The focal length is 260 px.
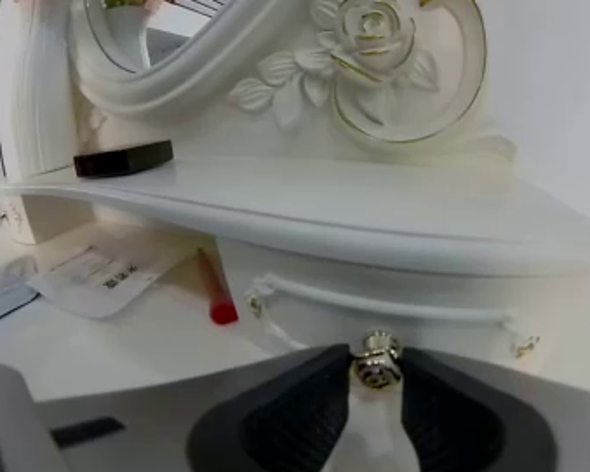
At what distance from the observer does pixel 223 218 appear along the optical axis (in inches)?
4.15

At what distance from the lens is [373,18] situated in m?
0.141

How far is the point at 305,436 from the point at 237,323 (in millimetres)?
109

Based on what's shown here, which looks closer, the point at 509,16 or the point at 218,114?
the point at 509,16

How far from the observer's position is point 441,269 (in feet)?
0.235

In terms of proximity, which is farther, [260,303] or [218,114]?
[218,114]

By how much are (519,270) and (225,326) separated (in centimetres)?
17.1

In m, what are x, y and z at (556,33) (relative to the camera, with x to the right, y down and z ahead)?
(0.181, -0.157, 0.100)

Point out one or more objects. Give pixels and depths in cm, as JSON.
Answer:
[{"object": "small drawer", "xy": [395, 300], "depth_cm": 9.9}, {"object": "red stick", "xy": [216, 296], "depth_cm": 19.5}]

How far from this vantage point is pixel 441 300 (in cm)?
9.1

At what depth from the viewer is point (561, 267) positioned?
55 millimetres

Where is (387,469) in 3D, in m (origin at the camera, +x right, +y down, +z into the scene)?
(0.031, 0.101, 0.088)

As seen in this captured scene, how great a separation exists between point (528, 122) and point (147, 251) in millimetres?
373

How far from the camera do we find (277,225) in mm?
94

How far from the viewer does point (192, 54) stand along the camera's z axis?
0.216m

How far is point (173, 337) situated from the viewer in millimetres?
173

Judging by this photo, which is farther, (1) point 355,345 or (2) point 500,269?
(1) point 355,345

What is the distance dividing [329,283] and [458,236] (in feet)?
0.190
